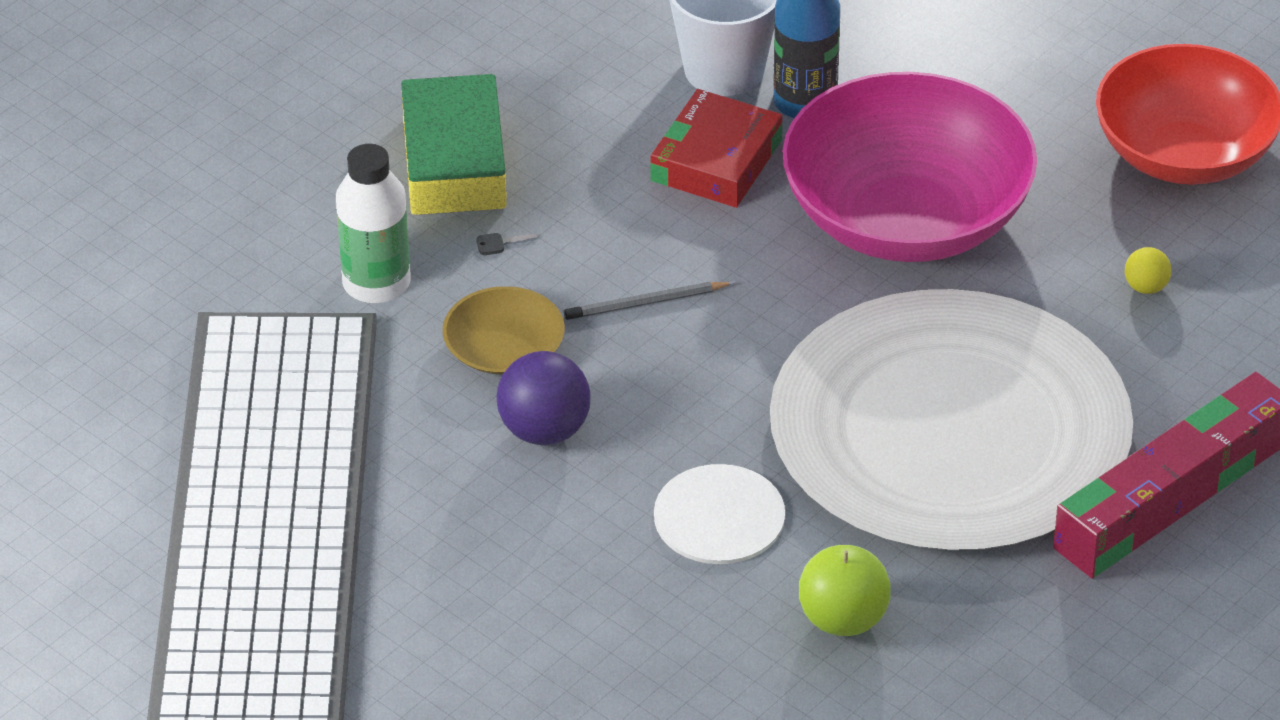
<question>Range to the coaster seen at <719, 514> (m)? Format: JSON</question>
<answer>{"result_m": 2.99}</answer>
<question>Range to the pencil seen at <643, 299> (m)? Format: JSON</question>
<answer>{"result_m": 3.13}</answer>
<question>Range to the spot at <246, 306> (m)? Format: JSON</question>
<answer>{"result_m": 3.14}</answer>
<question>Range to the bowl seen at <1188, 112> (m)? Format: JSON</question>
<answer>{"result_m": 3.28}</answer>
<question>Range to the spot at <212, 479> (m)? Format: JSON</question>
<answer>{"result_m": 3.00}</answer>
